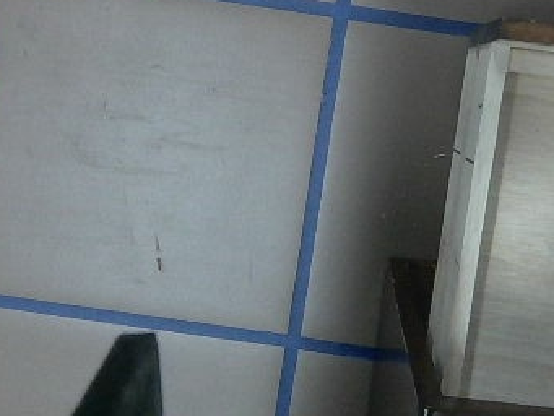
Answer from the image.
**Question:** How much distance separates the camera from pixel x=207, y=288?
Options: 26.0 centimeters | 54.9 centimeters | 244.7 centimeters | 115.9 centimeters
**Answer:** 54.9 centimeters

**Question:** Seen from the camera, which is farther off, pixel x=494, y=179 or pixel x=400, y=4?
Options: pixel x=400, y=4 | pixel x=494, y=179
**Answer:** pixel x=400, y=4

**Question:** Pixel x=350, y=283: less than 20 centimeters from camera?
Options: Yes | No
**Answer:** No

**Question:** What distance separates pixel x=60, y=137 from the camera?
Options: 53.2 centimeters | 16.1 centimeters | 29.3 centimeters | 8.9 centimeters
**Answer:** 53.2 centimeters

**Question:** How far away from the viewer does pixel x=408, y=18 sit?
Options: 97.8 centimeters | 49.2 centimeters
**Answer:** 49.2 centimeters

**Question:** What is the depth value of pixel x=283, y=59?
Options: 109.1 centimeters | 50.6 centimeters
**Answer:** 50.6 centimeters

